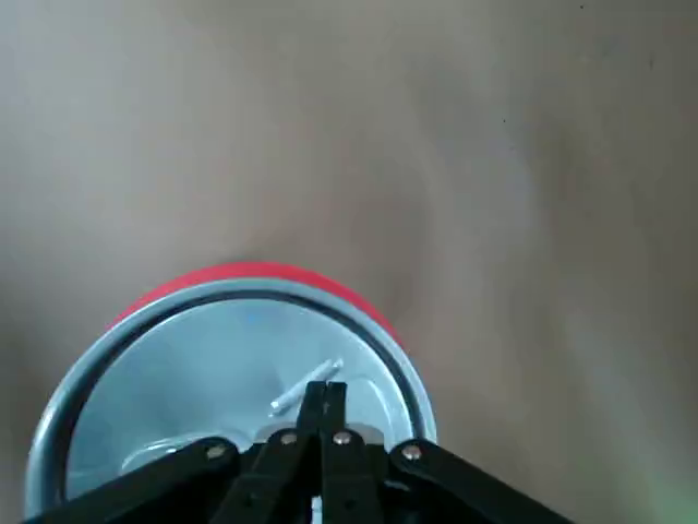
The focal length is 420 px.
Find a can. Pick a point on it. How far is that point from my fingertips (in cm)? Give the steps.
Where the fingertips would meet: at (328, 405), depth ~ 15.6 cm
Can: at (216, 352), depth ~ 16.4 cm
Forward = object depth - fingertip depth = 16.4 - 15.6 = 0.8 cm
Right of the fingertips ~ -4.4 cm
Down from the fingertips ~ -1.8 cm
Straight-line distance = sqrt(forward**2 + right**2 + down**2) = sqrt(0.8**2 + (-4.4)**2 + (-1.8)**2) = 4.8 cm
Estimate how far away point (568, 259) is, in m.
0.441
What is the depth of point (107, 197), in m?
0.360
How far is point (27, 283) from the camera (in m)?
0.349
